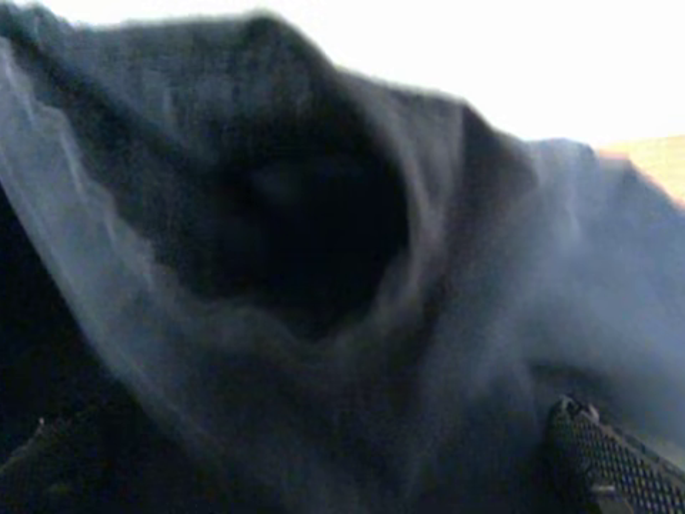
Q: Depth to the spot at pixel (109, 454), please. Round it.
A: 4 in
Q: Which of the two, the spot at pixel (24, 483) or the spot at pixel (660, 139), is further from the camera?
A: the spot at pixel (660, 139)
Q: what is distance of the spot at pixel (647, 64) to the camera
Round it.
A: 9 in
